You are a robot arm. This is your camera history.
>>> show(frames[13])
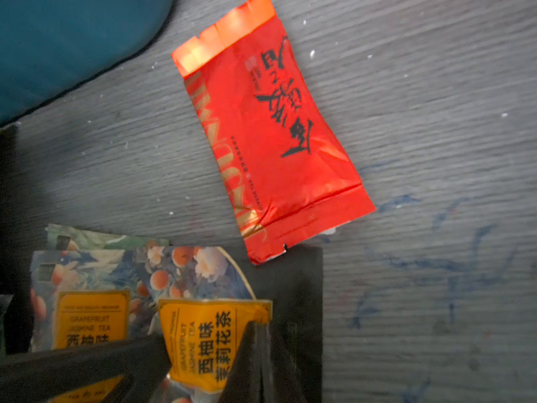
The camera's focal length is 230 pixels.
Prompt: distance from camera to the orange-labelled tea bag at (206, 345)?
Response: 9.0 cm, roughly.

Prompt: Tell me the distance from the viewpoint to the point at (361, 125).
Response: The camera is 9.7 cm from the point at (361, 125).

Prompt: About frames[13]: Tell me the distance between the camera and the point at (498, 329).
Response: The point at (498, 329) sits about 7.6 cm away.

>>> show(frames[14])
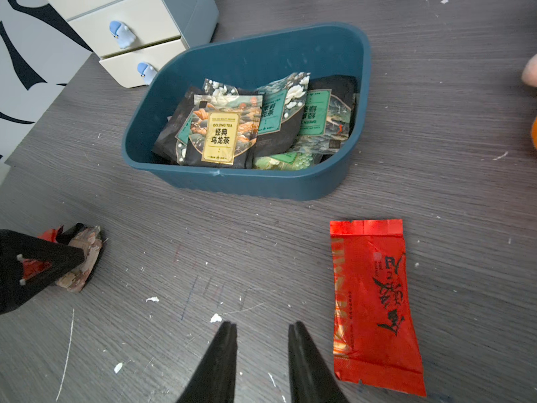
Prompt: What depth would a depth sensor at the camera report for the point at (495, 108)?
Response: It's 20.3 cm away.

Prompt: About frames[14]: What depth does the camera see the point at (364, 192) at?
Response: 20.8 cm or so.

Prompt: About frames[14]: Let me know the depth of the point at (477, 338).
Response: Maybe 14.5 cm.

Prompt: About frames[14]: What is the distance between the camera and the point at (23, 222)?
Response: Its depth is about 35.6 cm.

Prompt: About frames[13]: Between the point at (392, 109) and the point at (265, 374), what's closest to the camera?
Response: The point at (265, 374) is closer to the camera.

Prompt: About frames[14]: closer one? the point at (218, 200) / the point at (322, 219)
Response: The point at (322, 219) is nearer.

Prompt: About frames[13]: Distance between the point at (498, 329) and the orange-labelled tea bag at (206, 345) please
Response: I get 10.4 cm.

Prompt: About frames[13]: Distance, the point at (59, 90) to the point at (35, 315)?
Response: Just about 12.3 cm.

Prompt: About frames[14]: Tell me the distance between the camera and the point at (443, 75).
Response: It's about 23.4 cm away.

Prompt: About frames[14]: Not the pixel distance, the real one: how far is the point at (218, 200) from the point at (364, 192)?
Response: Around 15.1 cm, point to point.

